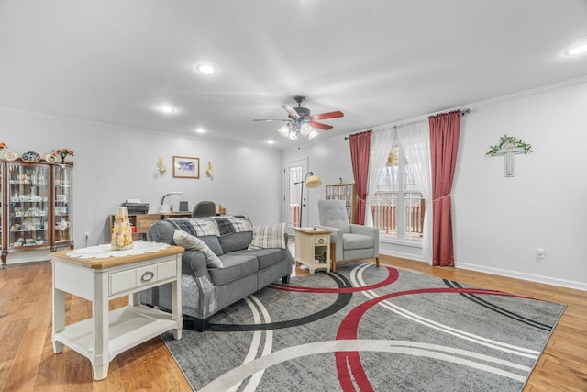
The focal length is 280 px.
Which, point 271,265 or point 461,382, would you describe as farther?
point 271,265

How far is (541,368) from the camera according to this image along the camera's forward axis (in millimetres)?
1767

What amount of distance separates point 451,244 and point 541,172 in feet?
4.89

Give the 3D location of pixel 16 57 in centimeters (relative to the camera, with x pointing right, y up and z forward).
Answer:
(-273, 136, 272)

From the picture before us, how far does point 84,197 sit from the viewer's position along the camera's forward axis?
4.91 m

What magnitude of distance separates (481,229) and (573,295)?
1191 mm

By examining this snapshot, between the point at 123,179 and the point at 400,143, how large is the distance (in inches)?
205

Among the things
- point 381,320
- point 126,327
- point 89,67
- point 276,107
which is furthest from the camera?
point 276,107

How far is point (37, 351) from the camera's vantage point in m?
1.93

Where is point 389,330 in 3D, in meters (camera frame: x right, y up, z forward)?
(0.78, -1.09, 2.24)

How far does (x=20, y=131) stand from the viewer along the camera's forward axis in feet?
14.5

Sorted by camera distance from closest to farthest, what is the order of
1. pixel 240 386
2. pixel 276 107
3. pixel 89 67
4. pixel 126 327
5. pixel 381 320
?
pixel 240 386
pixel 126 327
pixel 381 320
pixel 89 67
pixel 276 107

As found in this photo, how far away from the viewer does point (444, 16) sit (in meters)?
2.16

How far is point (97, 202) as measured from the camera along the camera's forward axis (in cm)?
503

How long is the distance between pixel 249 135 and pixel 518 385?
551 centimetres

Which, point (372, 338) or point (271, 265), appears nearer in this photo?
point (372, 338)

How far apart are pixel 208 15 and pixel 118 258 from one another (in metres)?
1.86

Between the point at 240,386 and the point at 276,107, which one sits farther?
the point at 276,107

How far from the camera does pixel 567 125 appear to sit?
3371 mm

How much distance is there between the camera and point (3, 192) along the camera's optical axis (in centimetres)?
407

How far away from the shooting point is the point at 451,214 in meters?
4.31

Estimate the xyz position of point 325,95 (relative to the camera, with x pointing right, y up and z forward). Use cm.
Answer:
(42, 135, 370)

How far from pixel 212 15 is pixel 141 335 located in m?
2.36
